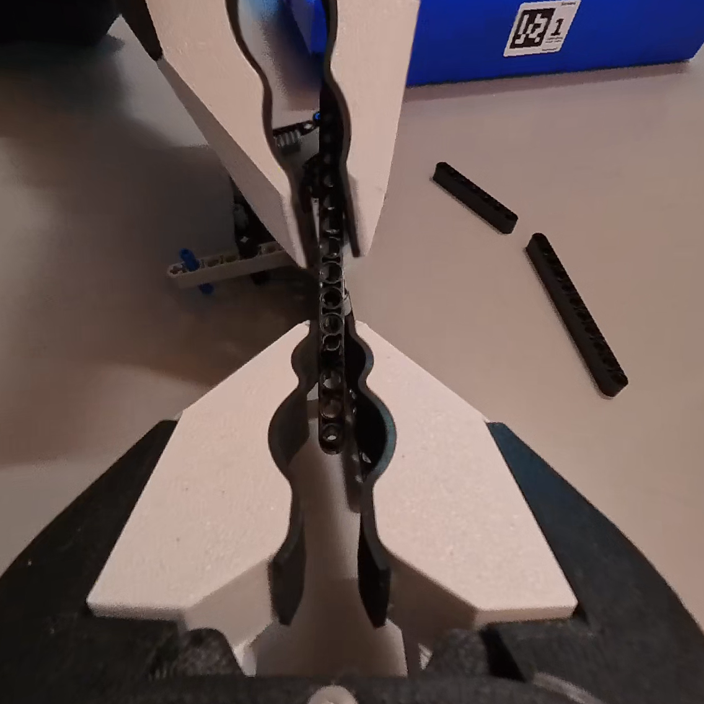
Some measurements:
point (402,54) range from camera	12.9 centimeters
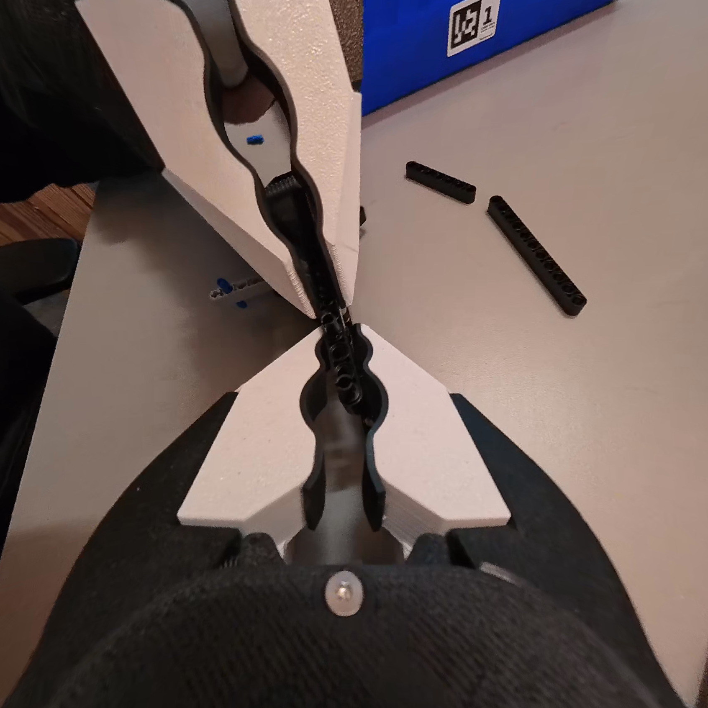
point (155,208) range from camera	28.5 centimeters
